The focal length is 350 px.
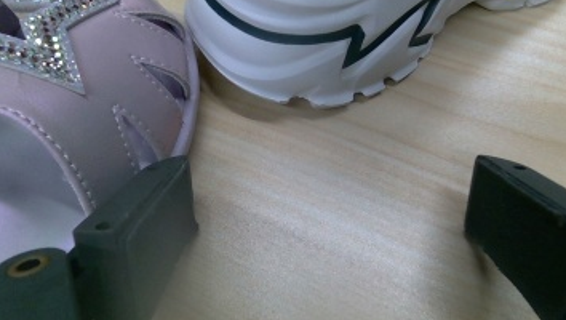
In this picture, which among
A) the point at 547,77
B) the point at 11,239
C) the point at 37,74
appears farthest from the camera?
the point at 547,77

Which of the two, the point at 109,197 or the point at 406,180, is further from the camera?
the point at 406,180

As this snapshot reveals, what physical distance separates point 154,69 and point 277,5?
3.7 cm

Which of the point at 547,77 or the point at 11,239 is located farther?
the point at 547,77

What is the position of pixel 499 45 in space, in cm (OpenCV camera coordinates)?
(8.3, -4.4, 12.9)

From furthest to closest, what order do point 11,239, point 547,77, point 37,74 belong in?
1. point 547,77
2. point 11,239
3. point 37,74

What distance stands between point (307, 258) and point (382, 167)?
0.037 m

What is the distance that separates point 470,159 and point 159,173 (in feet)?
0.303

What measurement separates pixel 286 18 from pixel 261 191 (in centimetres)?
5.1

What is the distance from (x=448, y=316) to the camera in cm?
8.9

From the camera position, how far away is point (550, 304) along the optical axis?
64 mm

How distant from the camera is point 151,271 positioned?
6.7 centimetres

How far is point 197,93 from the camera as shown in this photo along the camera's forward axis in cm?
11.0

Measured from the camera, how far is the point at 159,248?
70 mm

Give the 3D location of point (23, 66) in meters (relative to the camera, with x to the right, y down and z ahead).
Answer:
(-0.054, -0.019, 0.073)

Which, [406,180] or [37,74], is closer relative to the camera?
[37,74]

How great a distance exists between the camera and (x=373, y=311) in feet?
0.297

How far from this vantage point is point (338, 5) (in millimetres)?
92

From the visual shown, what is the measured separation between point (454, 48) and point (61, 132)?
0.426 feet

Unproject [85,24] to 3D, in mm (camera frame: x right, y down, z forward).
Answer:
(-47, -32, 84)

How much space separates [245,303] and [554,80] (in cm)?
13.0

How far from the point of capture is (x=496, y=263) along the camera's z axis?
8.0cm

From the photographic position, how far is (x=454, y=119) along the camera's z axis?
11.5cm
